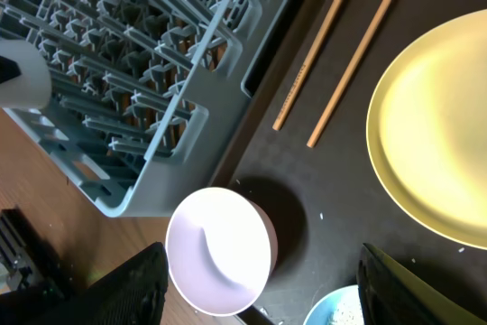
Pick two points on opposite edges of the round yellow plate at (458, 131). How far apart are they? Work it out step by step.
Actual size ≈ 17.9 cm
Edge pixels: (458, 18), (458, 241)
Apparent size = 241 - 18 = 223 px
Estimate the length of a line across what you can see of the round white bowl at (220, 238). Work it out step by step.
Actual size ≈ 12.3 cm
Edge pixels: (191, 304), (244, 197)
Apparent size = √((244 - 191)² + (304 - 197)²) = 119 px
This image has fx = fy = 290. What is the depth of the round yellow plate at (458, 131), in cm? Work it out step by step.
Depth = focal length × actual size / apparent size = 290 × 17.9 / 223 = 23.3 cm
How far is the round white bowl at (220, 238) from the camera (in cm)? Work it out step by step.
Depth = focal length × actual size / apparent size = 290 × 12.3 / 119 = 30.0 cm
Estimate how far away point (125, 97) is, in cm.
40.8
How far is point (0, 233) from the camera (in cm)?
50.7
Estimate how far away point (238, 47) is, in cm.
27.7
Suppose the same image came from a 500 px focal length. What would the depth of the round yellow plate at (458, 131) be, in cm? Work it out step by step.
Depth = focal length × actual size / apparent size = 500 × 17.9 / 223 = 40.1 cm
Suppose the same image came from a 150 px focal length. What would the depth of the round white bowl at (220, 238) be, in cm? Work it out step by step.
Depth = focal length × actual size / apparent size = 150 × 12.3 / 119 = 15.5 cm
